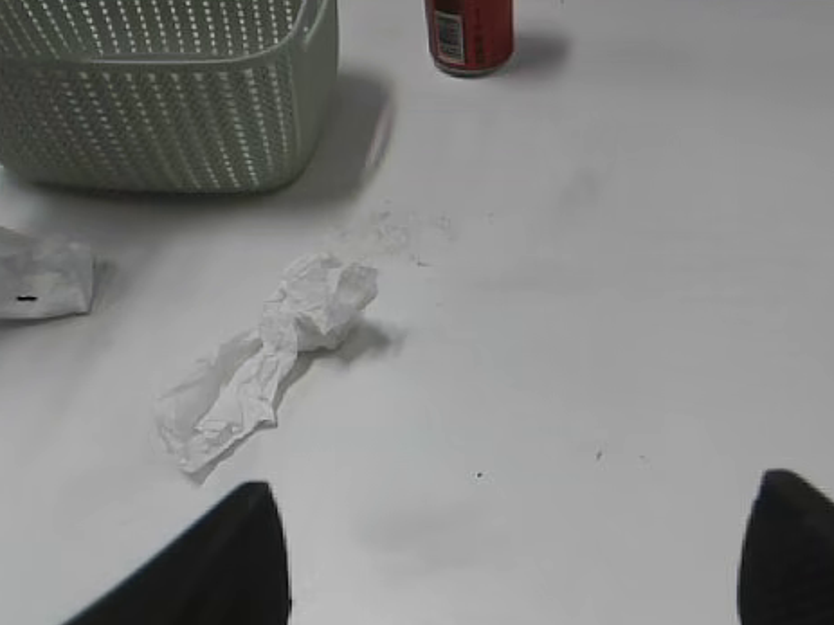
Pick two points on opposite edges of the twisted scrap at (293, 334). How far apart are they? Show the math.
Actual size ~ 11.9 cm
Edge pixels: (173, 457), (363, 264)
Size in pixels = sqrt((363 - 173)**2 + (457 - 264)**2) = 271 px
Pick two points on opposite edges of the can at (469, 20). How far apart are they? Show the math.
Actual size ~ 5.2 cm
Edge pixels: (427, 22), (511, 19)
Size in pixels = sqrt((511 - 427)**2 + (22 - 19)**2) = 84 px
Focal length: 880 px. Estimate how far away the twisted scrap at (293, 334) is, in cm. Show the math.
Depth = focal length * actual size / size in pixels = 880 * 11.9 / 271 = 38.6 cm
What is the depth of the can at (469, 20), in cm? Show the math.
Depth = focal length * actual size / size in pixels = 880 * 5.2 / 84 = 54.5 cm
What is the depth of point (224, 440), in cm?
38.5
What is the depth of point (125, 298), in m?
0.45
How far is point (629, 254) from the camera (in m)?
0.46
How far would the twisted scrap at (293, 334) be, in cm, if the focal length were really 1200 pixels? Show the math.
Depth = focal length * actual size / size in pixels = 1200 * 11.9 / 271 = 52.7 cm
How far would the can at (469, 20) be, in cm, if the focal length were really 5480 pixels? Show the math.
Depth = focal length * actual size / size in pixels = 5480 * 5.2 / 84 = 339.2 cm
